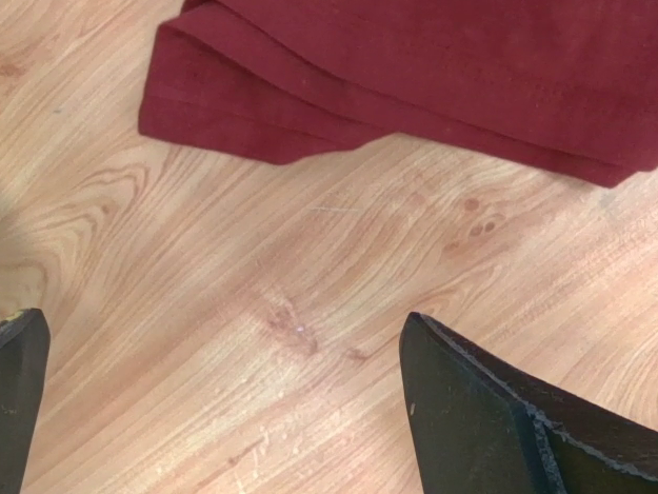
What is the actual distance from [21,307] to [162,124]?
114 mm

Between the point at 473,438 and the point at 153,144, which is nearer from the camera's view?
the point at 473,438

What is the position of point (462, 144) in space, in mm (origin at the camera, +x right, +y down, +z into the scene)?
(51, -40, 281)

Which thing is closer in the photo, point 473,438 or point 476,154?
point 473,438

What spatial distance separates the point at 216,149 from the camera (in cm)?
29.1

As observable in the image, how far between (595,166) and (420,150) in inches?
2.55

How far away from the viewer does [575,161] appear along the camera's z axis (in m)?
0.28

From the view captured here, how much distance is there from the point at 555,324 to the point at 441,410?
0.18 metres

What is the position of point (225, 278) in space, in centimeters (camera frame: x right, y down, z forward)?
(-4.6, 1.4, 30.0)

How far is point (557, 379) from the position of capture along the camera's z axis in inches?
11.37

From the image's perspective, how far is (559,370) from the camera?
0.29 meters

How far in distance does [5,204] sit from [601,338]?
10.51 inches

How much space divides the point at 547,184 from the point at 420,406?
168mm

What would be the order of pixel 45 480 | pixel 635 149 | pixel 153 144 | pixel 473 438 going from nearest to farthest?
pixel 473 438 → pixel 635 149 → pixel 153 144 → pixel 45 480

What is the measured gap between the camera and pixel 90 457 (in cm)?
31.7

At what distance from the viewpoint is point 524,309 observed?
0.943ft

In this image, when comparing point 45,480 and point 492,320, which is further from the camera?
point 45,480

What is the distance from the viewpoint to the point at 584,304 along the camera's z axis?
0.28 m

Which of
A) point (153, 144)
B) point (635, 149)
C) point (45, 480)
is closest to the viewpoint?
point (635, 149)

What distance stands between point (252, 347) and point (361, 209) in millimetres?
77

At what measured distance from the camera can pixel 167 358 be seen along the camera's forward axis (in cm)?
30.7

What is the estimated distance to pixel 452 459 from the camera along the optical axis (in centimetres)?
11.9

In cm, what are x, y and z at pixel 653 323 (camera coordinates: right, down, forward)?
(12.3, 3.0, 28.3)
